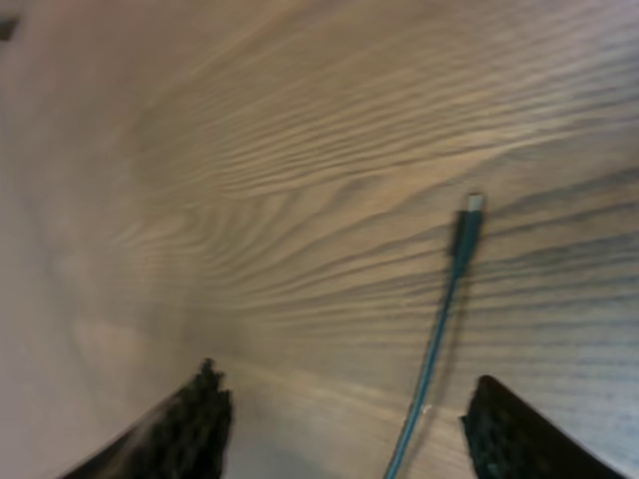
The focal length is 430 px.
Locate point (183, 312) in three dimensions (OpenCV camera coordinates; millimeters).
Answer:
(-124, 67, 410)

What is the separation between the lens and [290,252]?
27.2 centimetres

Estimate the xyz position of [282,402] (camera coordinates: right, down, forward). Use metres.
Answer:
(-0.026, 0.122, 0.325)

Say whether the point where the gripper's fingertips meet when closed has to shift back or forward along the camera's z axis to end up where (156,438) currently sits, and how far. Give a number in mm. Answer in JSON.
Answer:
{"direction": "back", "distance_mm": 28}

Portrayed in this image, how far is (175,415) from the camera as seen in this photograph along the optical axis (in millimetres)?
74

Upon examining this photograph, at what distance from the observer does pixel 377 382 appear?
24.5 cm

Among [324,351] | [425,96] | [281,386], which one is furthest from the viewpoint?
[281,386]

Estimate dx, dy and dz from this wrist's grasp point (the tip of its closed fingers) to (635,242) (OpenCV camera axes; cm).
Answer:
(9.8, -3.3, 4.1)

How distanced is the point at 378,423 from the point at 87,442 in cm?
66.4

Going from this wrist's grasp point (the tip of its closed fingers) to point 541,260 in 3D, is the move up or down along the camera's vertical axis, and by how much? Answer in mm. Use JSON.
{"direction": "up", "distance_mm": 26}

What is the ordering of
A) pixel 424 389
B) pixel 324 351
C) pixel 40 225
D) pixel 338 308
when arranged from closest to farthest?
1. pixel 424 389
2. pixel 338 308
3. pixel 324 351
4. pixel 40 225

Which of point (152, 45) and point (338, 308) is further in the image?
point (152, 45)

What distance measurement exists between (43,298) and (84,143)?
0.361 m

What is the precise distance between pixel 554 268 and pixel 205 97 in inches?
9.51

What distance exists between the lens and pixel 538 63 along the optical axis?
0.144 m

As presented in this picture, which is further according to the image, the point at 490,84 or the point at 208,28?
the point at 208,28

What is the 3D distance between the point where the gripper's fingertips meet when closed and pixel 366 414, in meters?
0.180

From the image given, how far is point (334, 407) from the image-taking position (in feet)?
0.918

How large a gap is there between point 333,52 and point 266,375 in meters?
0.234

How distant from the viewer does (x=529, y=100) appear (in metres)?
0.149

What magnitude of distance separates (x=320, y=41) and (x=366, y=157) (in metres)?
0.062

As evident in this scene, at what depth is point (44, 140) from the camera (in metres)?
0.583

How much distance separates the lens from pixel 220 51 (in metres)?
0.272

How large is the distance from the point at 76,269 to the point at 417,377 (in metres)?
0.570

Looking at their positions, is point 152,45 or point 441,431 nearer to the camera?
point 441,431

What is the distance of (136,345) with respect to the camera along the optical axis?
531 millimetres

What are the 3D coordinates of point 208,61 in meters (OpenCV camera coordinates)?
(-0.071, -0.115, 0.284)
